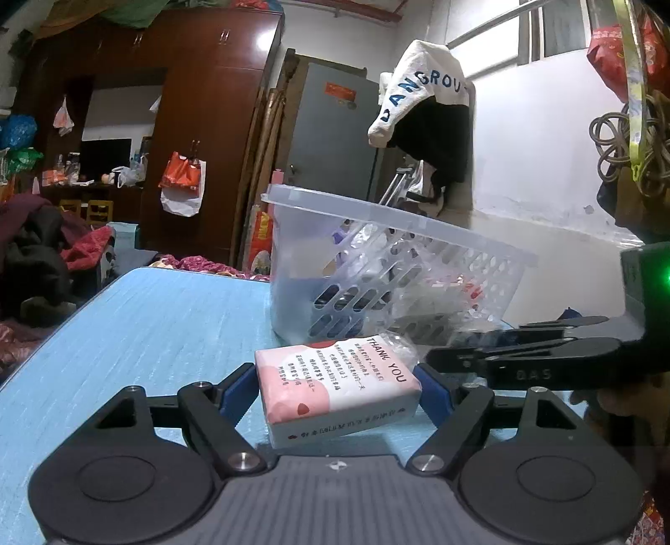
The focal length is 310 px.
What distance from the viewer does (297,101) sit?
2251mm

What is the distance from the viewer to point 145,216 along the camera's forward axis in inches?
78.97

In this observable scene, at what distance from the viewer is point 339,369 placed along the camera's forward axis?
132 millimetres

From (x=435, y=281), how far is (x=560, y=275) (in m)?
0.740

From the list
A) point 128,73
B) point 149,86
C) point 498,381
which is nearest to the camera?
point 498,381

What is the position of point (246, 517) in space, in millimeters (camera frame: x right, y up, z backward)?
(-16, -40, -45)

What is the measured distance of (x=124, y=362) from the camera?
180mm

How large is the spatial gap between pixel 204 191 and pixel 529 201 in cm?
205.8

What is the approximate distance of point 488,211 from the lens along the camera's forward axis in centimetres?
109.6

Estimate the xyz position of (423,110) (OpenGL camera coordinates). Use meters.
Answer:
(0.359, 0.771, -1.078)

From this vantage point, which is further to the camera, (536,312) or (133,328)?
(536,312)

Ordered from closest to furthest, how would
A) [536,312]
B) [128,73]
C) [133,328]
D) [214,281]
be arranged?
1. [133,328]
2. [214,281]
3. [536,312]
4. [128,73]

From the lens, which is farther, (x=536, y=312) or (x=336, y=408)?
(x=536, y=312)

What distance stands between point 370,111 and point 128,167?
2.119 metres

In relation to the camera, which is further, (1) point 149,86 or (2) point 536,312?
(1) point 149,86

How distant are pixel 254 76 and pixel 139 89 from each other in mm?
1264

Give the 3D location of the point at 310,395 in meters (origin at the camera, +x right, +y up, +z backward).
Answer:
(-0.010, -0.038, -0.118)

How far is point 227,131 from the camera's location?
6.356 feet

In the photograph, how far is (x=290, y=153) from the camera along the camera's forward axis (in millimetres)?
2365

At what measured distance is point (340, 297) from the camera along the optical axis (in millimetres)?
250

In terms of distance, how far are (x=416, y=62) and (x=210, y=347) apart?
1.349 metres

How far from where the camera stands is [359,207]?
0.699 feet

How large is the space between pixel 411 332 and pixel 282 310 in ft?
0.389
